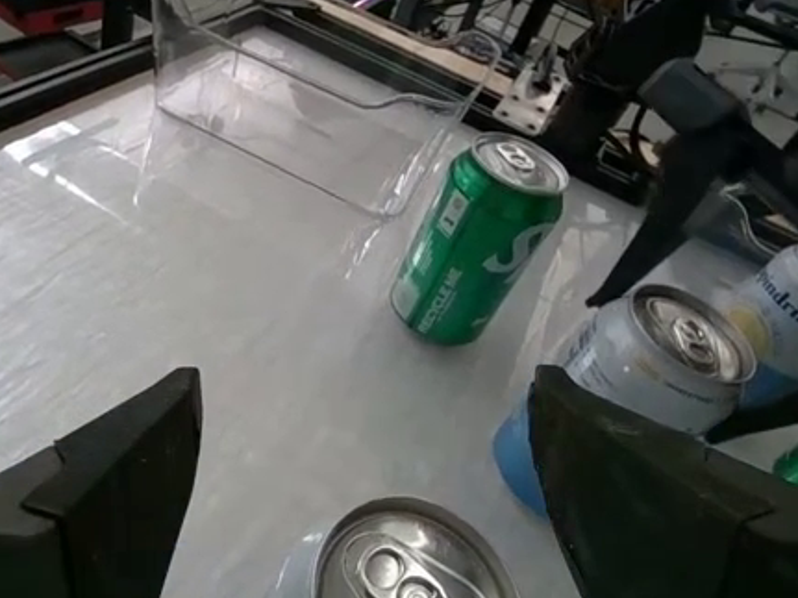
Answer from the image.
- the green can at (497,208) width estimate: 6.2 cm
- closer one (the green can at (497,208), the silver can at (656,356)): the silver can
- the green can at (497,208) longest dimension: 12.8 cm
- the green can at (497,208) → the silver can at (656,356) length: 10.9 cm
